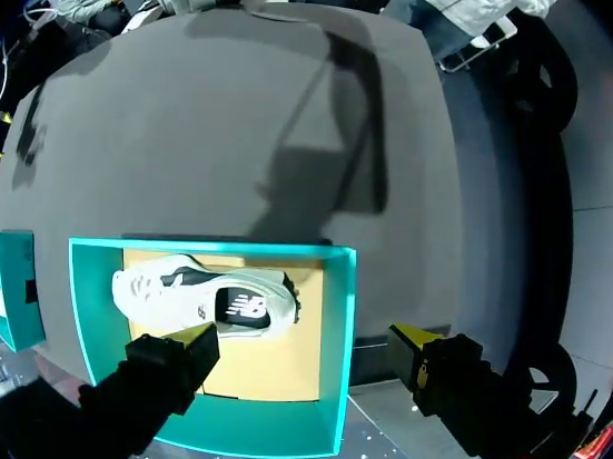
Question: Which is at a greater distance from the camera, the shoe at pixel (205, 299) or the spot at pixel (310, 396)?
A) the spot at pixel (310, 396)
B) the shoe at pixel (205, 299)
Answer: A)

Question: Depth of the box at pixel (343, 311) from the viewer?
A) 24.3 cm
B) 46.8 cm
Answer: A)

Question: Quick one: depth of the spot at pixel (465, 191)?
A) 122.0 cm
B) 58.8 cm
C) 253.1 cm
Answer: A)

